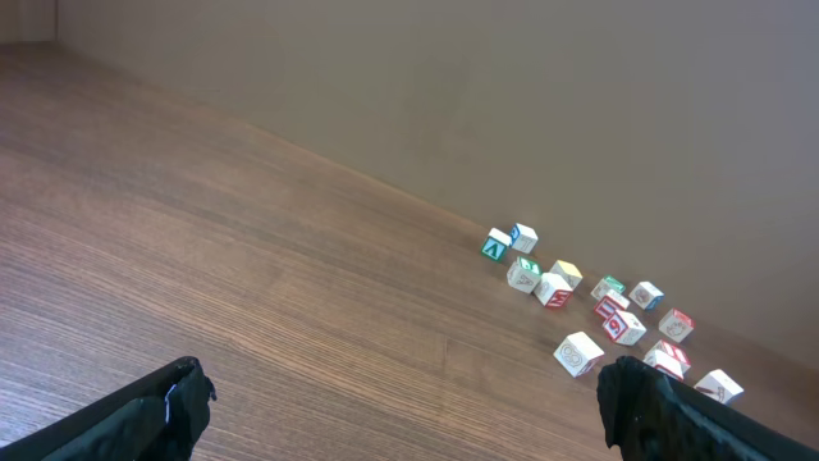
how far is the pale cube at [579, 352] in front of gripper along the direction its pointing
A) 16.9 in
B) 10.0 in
B)
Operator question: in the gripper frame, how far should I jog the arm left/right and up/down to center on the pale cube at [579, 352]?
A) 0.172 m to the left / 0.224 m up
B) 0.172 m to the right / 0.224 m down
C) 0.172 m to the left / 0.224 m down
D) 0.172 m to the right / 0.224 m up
B)
